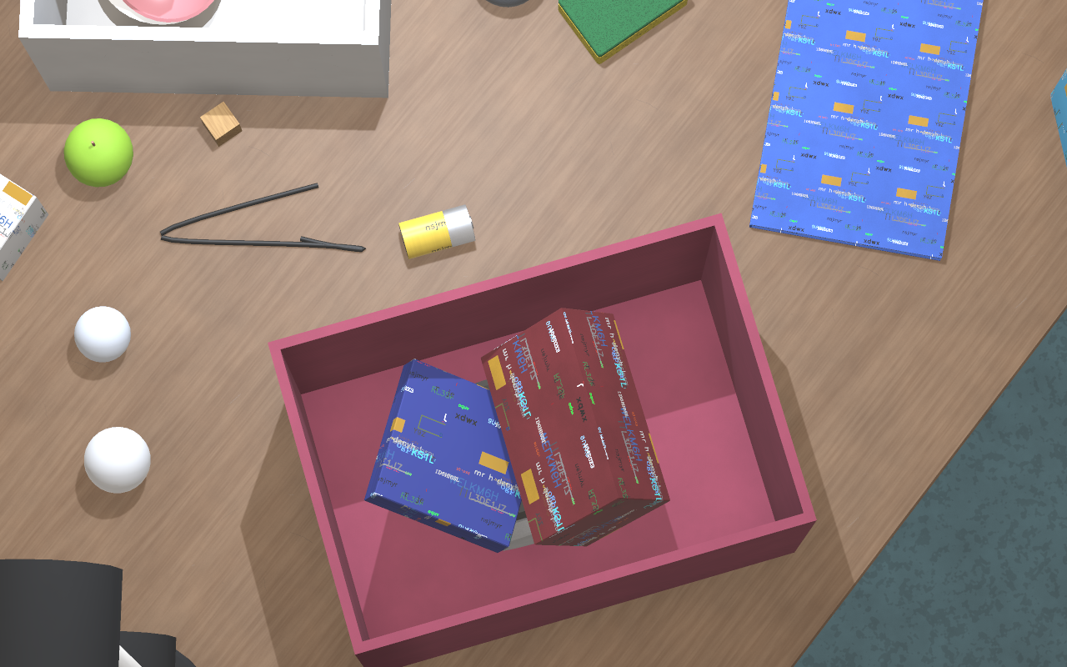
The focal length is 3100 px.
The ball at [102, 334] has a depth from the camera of two hundred sixty-six centimetres.
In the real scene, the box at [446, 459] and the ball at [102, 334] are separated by thirty-three centimetres, point to point.
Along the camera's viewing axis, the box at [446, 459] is two hundred fifty-five centimetres out.
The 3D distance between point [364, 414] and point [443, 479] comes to seventeen centimetres.
